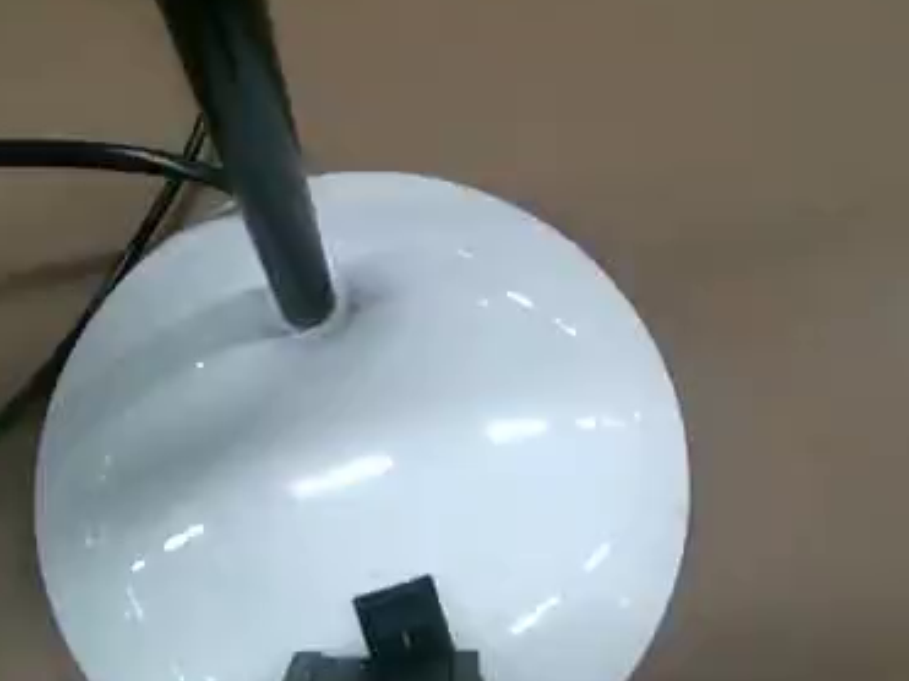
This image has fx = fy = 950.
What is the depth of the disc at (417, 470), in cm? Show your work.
Physical span ≈ 13.9 cm
Endpoints: (39, 457), (688, 480)
Span in pixels = √((688 - 39)² + (480 - 457)²) = 649 px
Depth = focal length × physical span / span in pixels = 950 × 13.9 / 649 = 20.3 cm
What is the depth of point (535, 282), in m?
0.211
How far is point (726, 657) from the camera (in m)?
0.199
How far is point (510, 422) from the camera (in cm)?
20.0
